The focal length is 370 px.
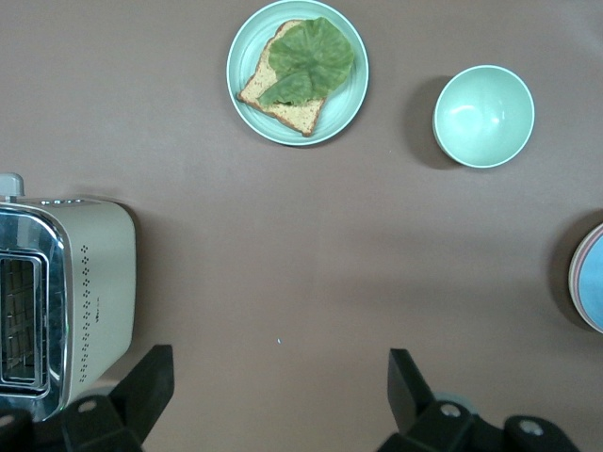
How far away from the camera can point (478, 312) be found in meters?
0.57

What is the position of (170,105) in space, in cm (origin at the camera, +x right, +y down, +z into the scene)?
(-19.9, -18.4, 53.9)

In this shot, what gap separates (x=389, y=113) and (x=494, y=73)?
0.14 metres

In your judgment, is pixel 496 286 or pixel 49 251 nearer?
pixel 49 251

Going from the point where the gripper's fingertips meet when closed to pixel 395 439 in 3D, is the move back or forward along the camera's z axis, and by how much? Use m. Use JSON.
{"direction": "back", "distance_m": 0.076}

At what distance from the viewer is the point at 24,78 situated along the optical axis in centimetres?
53.6

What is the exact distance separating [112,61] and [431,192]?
1.682ft

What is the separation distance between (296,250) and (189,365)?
0.25 meters

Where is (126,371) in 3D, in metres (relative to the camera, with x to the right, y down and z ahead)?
(-0.286, 0.228, 0.584)

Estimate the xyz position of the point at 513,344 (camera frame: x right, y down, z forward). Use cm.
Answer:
(33.2, 18.2, 57.6)

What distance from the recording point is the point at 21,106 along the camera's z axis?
0.54 m

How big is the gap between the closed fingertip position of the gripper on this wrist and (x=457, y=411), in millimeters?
81

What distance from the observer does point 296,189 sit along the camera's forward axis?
1.809 ft

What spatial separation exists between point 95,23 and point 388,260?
1.829ft

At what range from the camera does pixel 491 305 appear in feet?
1.87

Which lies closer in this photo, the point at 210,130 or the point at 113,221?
the point at 113,221

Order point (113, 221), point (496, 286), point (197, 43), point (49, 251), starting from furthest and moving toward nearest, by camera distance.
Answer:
point (496, 286) → point (197, 43) → point (113, 221) → point (49, 251)

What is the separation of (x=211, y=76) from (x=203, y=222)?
0.22 m

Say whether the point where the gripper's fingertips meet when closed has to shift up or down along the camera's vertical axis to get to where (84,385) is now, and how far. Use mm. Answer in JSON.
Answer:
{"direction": "down", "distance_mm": 130}

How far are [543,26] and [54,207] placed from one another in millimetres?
697

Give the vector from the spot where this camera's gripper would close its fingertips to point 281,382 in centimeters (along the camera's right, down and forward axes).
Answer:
(-2.7, 18.3, 42.1)

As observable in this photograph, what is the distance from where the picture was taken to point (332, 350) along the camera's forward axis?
579 millimetres

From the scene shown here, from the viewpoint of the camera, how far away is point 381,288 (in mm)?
567

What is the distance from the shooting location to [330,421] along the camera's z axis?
59.2cm

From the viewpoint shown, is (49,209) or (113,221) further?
(113,221)

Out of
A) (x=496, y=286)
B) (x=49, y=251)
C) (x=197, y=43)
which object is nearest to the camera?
(x=49, y=251)

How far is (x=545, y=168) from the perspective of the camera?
21.53 inches
